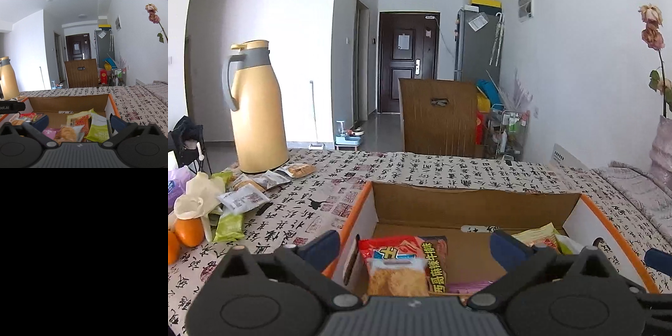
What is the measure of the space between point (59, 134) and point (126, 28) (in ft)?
6.206

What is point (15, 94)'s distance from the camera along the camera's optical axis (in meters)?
0.552

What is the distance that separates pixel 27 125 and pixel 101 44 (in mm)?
3023

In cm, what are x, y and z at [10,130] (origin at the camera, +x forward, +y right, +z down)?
(5.8, -6.5, 3.9)

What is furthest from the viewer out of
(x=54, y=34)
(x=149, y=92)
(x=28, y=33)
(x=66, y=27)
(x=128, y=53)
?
(x=66, y=27)

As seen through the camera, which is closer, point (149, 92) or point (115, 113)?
point (115, 113)

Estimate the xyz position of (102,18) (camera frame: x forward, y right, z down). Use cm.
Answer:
(301.1, 73.8, -254.2)

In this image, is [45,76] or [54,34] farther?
[54,34]

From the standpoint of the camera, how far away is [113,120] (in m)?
0.118

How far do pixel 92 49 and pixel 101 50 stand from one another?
5.697 feet

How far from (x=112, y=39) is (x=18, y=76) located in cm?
330.7

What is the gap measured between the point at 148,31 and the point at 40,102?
1240 millimetres

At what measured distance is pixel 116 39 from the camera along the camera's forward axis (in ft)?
7.446

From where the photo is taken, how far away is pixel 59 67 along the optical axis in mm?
3676

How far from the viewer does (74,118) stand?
299 mm

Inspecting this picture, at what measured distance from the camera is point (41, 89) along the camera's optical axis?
2.812 meters

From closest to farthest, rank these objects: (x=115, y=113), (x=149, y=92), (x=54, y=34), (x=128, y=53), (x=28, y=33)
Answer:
(x=115, y=113) → (x=149, y=92) → (x=128, y=53) → (x=28, y=33) → (x=54, y=34)

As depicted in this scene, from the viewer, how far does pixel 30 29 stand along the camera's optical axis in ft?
7.529

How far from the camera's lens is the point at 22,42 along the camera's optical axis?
241.8 cm

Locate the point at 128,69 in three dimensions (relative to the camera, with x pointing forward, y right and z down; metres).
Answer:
(1.695, 0.852, -0.282)

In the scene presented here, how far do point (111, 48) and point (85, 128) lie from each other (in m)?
2.932

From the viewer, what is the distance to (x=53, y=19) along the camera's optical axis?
2921 mm

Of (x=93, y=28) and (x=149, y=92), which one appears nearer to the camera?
(x=149, y=92)
